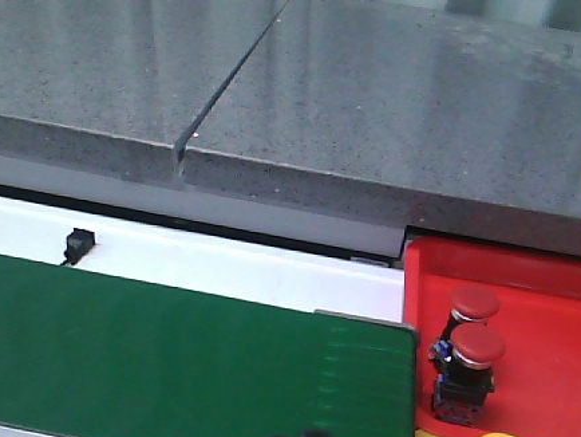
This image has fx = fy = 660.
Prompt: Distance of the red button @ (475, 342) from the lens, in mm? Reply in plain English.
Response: The depth of the red button @ (475, 342) is 463 mm.

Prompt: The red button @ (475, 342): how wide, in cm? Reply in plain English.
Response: The span of the red button @ (475, 342) from edge to edge is 3.6 cm.

